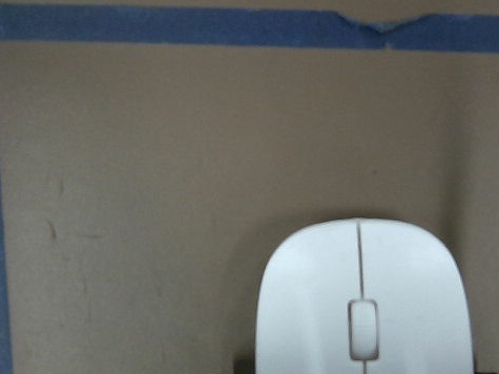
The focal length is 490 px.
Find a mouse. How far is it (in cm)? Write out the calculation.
Pixel: (365, 354)
Endpoints: (255, 344), (471, 344)
Size in the image = 471 - 255 = 216 px
Actual size ≈ 5.7 cm
Distance = focal length · actual size / size in the image = 490 · 5.7 / 216 = 12.9 cm
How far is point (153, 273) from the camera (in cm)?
15.0
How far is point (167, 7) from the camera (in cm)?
13.8
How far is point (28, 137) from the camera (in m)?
0.14
